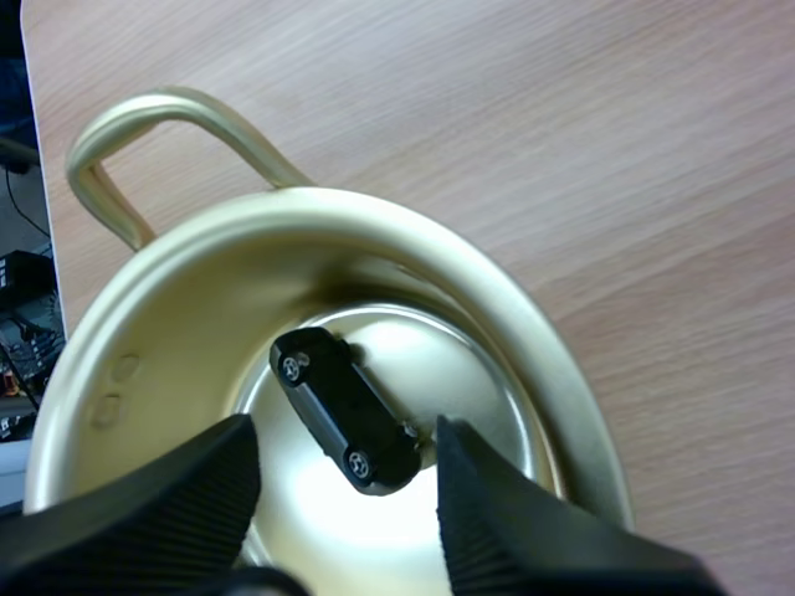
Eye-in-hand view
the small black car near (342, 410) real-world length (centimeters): 6
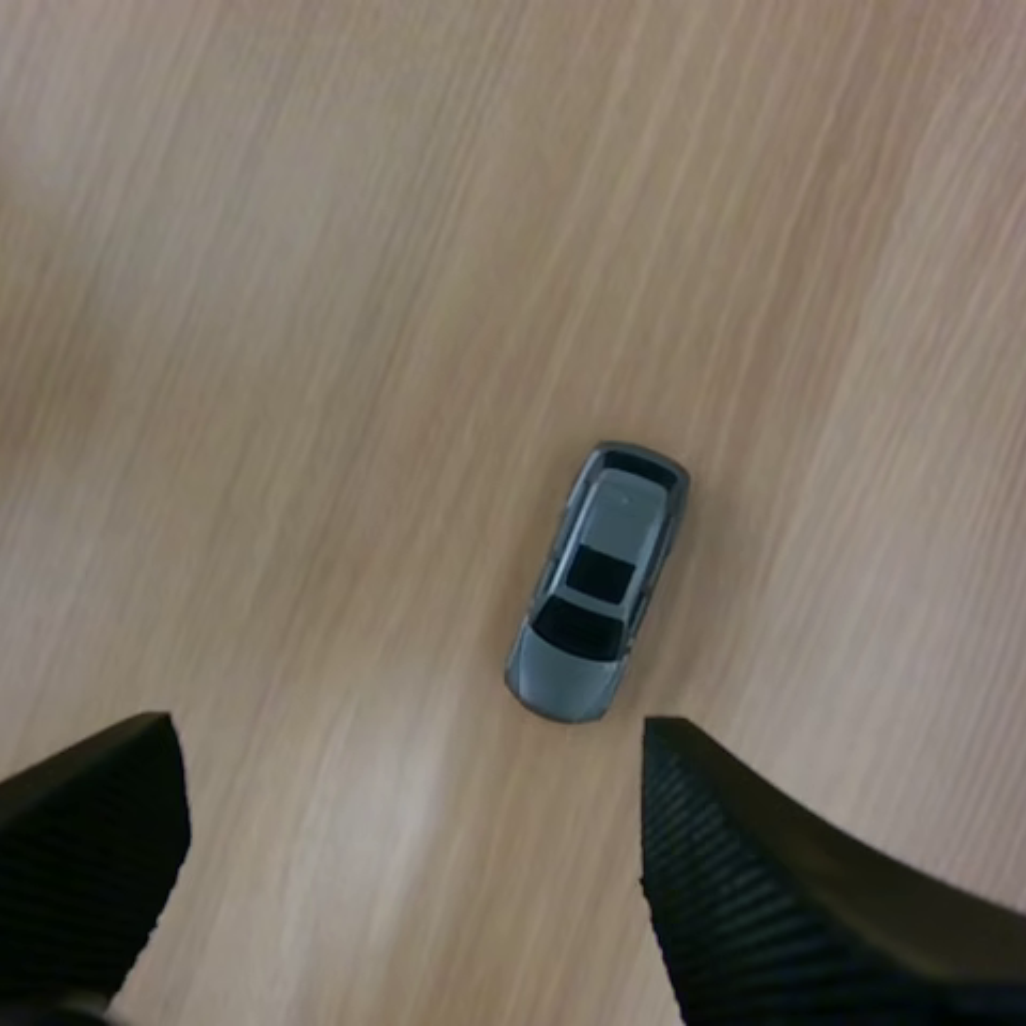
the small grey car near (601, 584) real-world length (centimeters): 7
